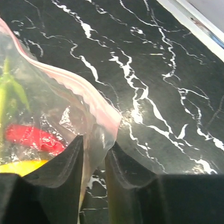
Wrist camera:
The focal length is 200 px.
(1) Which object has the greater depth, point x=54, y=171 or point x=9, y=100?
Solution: point x=9, y=100
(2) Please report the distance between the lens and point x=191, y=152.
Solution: 0.276 m
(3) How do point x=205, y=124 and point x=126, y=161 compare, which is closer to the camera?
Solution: point x=126, y=161
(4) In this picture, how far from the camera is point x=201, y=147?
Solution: 0.276 m
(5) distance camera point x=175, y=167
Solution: 0.275 m
